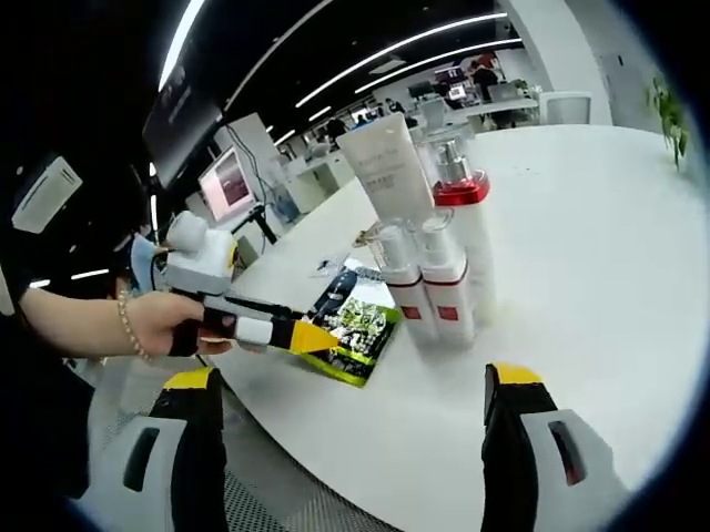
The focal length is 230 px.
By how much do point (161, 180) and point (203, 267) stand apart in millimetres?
1027

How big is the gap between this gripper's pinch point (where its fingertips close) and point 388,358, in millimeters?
94

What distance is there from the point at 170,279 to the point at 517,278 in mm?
350

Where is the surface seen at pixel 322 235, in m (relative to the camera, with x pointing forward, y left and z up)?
(0.579, 0.072, 0.079)

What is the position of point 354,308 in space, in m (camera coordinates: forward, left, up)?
(0.278, -0.004, -0.049)

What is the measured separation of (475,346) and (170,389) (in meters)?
0.215

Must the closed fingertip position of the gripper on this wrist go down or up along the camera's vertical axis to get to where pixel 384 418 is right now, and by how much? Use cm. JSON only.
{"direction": "down", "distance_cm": 6.9}

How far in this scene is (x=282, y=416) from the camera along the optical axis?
8.02 inches

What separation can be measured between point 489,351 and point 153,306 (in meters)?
0.304

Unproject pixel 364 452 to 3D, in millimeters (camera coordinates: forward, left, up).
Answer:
(143, -10, -146)

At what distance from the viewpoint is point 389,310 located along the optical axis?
257mm

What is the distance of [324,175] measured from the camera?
355.4cm

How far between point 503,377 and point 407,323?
11.7 centimetres

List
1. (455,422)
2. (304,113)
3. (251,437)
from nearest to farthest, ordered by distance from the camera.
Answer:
(455,422) < (251,437) < (304,113)

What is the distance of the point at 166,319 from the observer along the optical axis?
0.166 metres

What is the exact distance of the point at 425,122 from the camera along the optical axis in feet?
6.784

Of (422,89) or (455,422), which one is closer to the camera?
(455,422)

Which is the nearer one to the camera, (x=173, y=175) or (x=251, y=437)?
(x=251, y=437)

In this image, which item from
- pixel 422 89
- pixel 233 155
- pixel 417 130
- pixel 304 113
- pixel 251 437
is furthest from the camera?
pixel 304 113

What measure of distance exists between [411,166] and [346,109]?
5.593 metres

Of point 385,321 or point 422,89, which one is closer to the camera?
point 385,321

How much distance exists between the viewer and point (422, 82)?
3.579 m

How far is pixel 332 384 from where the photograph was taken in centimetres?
21.5

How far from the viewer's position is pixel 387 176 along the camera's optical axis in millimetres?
168

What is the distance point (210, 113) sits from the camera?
48.7 cm

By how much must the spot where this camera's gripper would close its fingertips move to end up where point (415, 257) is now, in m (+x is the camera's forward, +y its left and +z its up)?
(0.025, -0.031, 0.062)

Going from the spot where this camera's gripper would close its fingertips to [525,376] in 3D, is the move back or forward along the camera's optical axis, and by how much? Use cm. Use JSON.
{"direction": "back", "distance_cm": 5.8}
